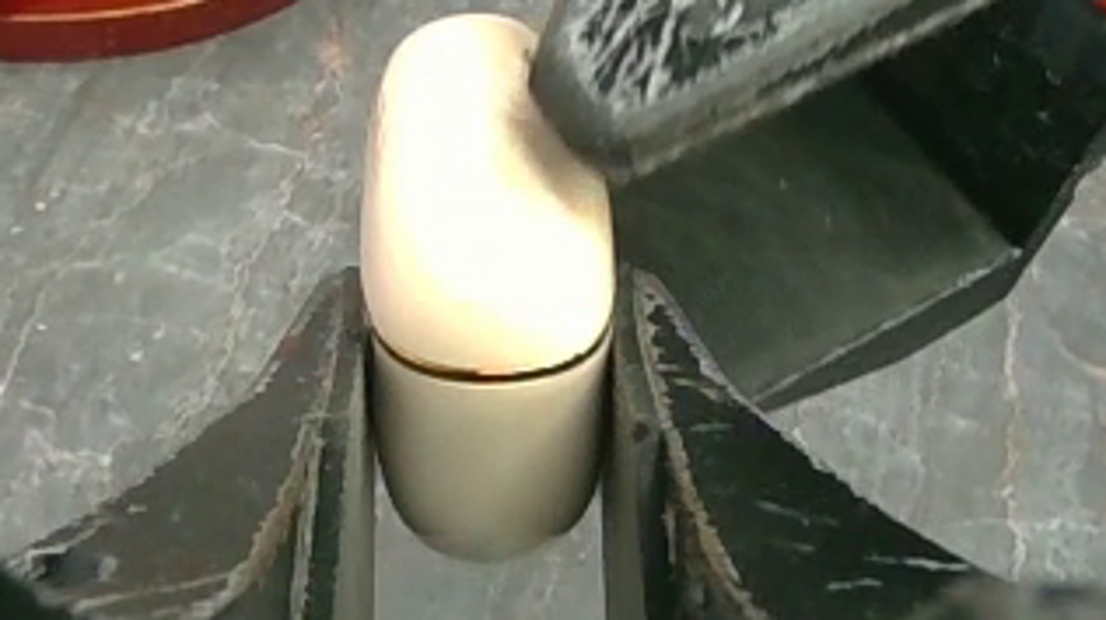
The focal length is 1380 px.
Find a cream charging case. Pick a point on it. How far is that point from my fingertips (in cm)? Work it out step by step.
Where the fingertips would meet: at (505, 311), depth ≈ 14.9 cm
Cream charging case: at (488, 264), depth ≈ 11.4 cm
Forward = object depth - fingertip depth = 11.4 - 14.9 = -3.5 cm
Right of the fingertips ≈ -0.1 cm
Down from the fingertips ≈ -0.8 cm
Distance = √(forward² + right² + down²) = √((-3.5)² + (-0.1)² + (-0.8)²) = 3.6 cm
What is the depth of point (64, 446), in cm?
40.4
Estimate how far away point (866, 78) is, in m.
0.20
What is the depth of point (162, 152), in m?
0.50
